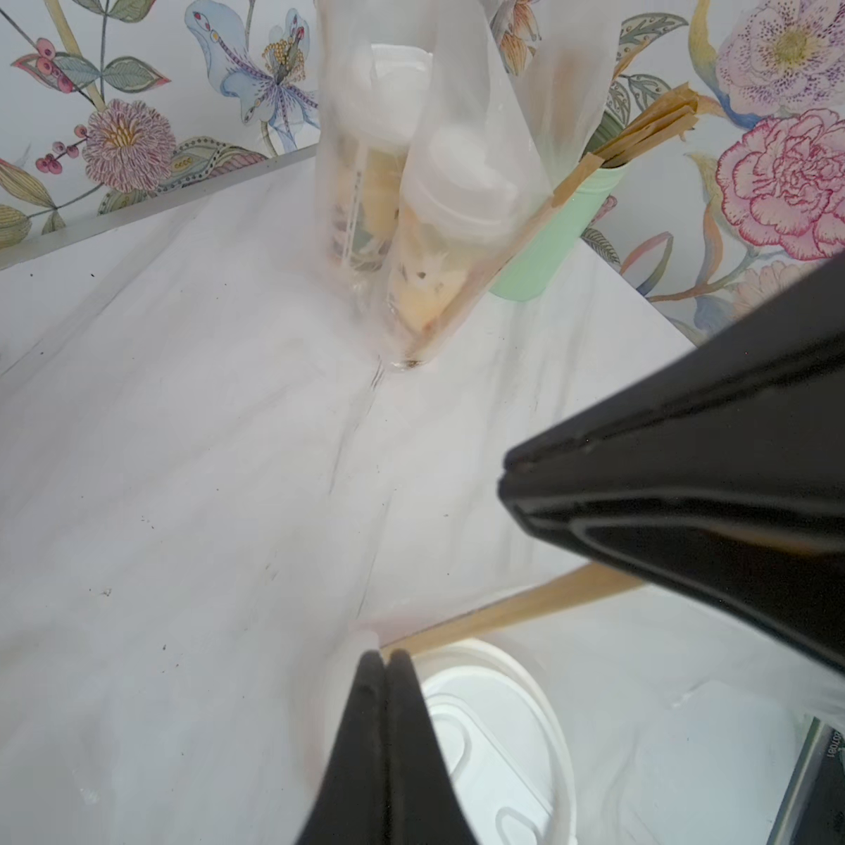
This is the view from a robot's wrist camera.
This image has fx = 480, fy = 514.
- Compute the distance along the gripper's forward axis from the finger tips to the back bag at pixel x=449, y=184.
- 24.7cm
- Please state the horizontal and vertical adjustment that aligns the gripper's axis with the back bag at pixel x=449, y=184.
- 3.7cm right; 7.4cm up
